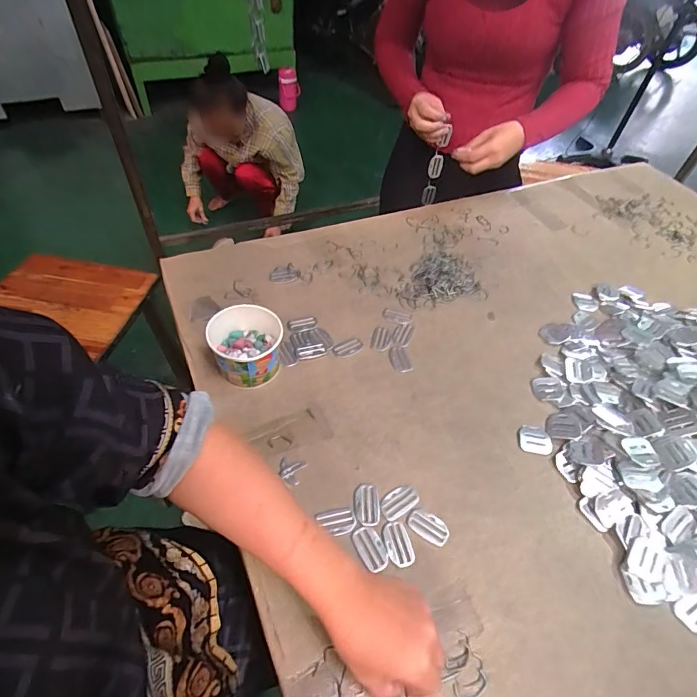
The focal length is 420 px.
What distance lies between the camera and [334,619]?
330 mm

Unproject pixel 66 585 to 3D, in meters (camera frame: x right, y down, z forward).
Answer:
(-0.168, 0.141, 0.252)

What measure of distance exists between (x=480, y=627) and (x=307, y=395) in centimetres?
31.7

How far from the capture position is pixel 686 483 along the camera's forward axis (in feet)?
1.601

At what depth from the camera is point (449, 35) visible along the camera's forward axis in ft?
2.811

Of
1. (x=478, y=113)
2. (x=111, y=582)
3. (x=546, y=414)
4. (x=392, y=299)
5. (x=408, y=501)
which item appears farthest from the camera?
(x=478, y=113)

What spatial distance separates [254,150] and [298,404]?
1566 millimetres

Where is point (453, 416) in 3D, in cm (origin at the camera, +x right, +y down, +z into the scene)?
(13.6, 8.7, 54.8)

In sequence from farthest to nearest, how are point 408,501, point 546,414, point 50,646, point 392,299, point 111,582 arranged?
point 392,299 → point 546,414 → point 408,501 → point 111,582 → point 50,646

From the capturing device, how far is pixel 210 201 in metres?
2.210

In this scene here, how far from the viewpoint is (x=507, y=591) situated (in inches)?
16.92

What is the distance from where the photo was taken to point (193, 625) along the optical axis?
444 mm

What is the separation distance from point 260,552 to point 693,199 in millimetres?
1211

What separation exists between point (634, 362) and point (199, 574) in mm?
648

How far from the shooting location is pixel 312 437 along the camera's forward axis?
20.44 inches

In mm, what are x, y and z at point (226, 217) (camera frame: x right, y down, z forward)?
(-641, -688, 2221)

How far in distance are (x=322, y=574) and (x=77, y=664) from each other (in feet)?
0.544

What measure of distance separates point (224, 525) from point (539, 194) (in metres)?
0.961

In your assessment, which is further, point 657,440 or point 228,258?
point 228,258

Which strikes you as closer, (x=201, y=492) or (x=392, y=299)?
(x=201, y=492)

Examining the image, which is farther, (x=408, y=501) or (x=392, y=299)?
(x=392, y=299)

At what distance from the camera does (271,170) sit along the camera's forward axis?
1.872 m

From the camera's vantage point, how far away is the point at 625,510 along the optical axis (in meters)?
0.482
